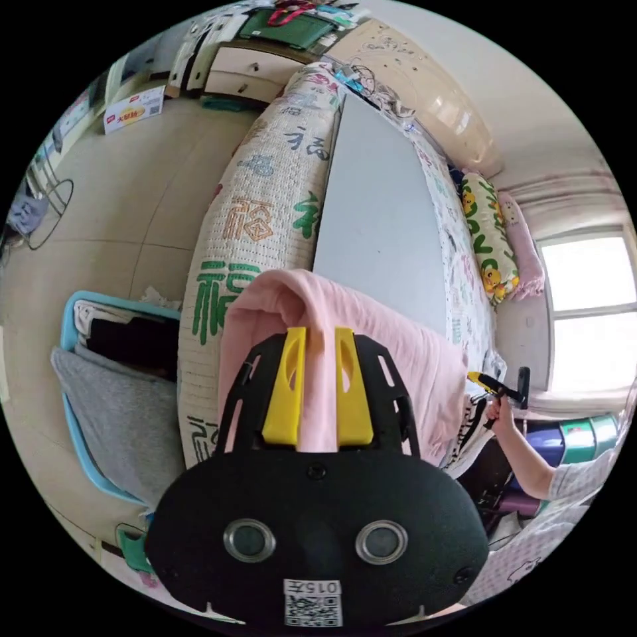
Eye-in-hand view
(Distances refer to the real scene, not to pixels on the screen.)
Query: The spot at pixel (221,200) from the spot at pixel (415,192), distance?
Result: Approx. 26.4 inches.
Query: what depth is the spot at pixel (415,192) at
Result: Approx. 21.4 inches.
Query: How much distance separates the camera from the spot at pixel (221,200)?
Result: Approx. 9.8 inches.
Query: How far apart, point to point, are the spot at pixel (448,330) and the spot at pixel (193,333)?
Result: Approx. 27.5 inches.
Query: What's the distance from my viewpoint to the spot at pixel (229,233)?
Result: Approx. 9.6 inches.
